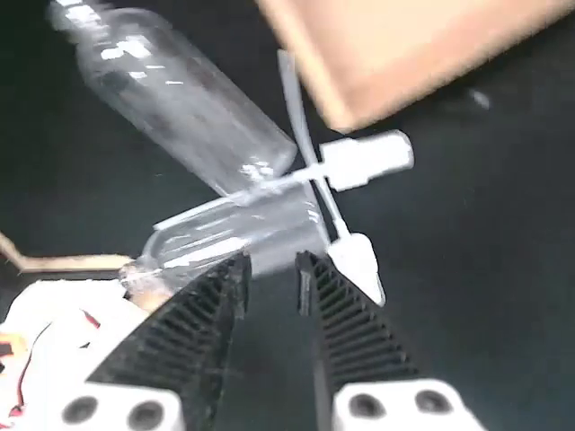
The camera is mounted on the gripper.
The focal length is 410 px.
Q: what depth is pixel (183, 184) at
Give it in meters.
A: 0.227 m, roughly.
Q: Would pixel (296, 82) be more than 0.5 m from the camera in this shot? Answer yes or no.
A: No.
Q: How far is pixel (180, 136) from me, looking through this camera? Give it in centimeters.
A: It's roughly 19.9 cm from the lens.
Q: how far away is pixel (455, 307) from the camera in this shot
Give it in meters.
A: Approximately 0.268 m.
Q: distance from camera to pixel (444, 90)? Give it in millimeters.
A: I'd estimate 212 mm.
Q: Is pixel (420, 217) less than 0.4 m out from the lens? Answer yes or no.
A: Yes.
